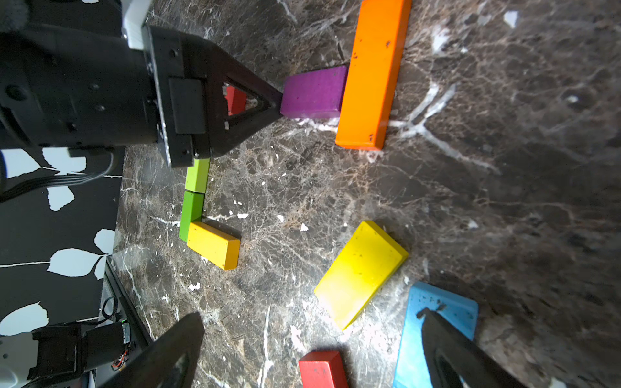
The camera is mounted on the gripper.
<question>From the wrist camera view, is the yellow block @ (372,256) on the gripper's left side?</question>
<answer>no</answer>
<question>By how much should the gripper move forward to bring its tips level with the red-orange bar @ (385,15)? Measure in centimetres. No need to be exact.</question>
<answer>10 cm forward.</answer>
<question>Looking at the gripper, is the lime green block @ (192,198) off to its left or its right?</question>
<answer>Hmm, left.</answer>
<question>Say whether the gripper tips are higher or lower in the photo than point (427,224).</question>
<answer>The gripper tips are lower in the photo.</answer>
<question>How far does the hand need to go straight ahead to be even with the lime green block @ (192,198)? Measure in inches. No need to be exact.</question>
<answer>It's 7 in.</answer>
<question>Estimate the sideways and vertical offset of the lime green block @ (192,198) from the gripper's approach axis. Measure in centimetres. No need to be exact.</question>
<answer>Go 15 cm left and 4 cm down.</answer>
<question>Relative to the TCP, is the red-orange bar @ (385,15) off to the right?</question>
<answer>yes</answer>
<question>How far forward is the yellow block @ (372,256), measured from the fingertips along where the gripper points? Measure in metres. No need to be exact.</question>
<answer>Still 0.04 m.</answer>
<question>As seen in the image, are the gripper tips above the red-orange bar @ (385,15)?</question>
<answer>No.</answer>
